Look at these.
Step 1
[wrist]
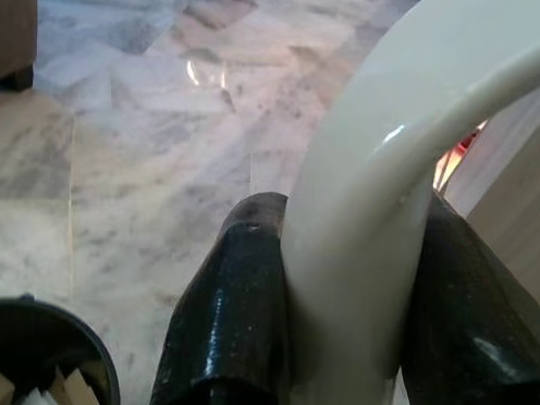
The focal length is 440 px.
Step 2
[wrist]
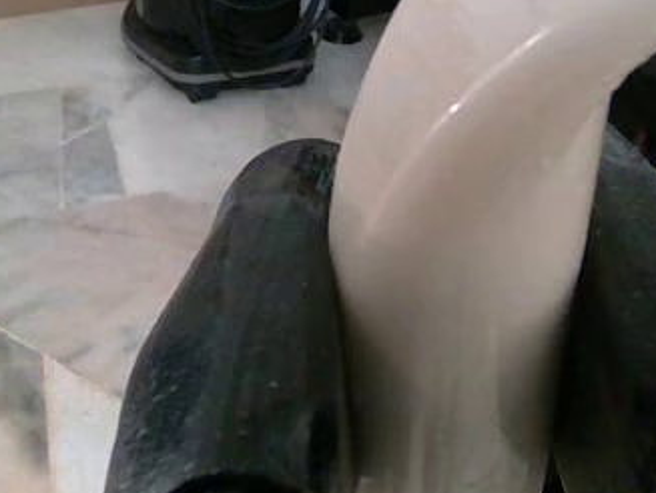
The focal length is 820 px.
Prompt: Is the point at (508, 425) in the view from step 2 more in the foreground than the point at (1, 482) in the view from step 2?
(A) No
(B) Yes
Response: B

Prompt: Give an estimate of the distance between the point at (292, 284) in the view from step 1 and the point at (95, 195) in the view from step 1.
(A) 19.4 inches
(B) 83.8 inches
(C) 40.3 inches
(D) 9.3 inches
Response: C

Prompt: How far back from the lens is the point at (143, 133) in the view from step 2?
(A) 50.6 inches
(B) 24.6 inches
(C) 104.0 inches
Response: A

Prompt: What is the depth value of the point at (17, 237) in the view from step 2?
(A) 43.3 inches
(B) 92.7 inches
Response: A

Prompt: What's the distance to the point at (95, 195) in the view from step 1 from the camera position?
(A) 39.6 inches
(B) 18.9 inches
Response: A

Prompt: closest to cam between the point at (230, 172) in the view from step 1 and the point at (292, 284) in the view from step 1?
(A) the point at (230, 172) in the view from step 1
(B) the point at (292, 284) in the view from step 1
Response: B

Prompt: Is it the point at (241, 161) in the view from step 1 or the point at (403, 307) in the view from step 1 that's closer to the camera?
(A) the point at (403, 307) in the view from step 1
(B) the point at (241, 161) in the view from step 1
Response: A

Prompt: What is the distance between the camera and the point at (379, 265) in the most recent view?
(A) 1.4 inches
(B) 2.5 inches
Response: B

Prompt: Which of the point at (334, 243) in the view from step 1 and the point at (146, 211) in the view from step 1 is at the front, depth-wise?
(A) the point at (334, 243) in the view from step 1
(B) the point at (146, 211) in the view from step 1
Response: A

